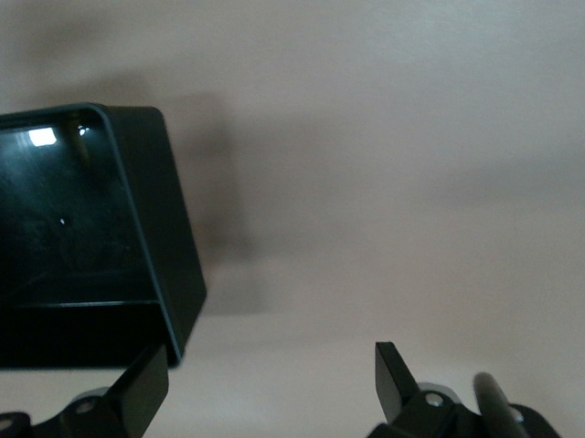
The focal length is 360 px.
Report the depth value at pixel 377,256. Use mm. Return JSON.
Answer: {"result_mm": 362}
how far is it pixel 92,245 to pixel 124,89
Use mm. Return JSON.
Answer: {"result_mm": 173}
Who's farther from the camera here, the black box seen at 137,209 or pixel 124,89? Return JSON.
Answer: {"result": "pixel 124,89"}
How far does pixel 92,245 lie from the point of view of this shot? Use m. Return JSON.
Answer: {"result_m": 0.385}
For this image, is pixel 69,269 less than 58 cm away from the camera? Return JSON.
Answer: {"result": true}
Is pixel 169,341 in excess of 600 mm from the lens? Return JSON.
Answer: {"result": false}
